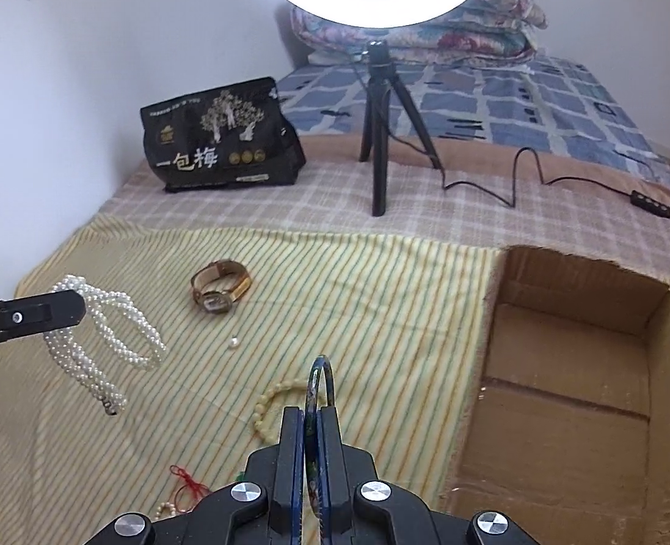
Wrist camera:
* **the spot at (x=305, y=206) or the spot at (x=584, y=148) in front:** spot at (x=305, y=206)
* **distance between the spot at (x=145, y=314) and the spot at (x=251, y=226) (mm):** 163
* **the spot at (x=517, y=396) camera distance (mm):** 240
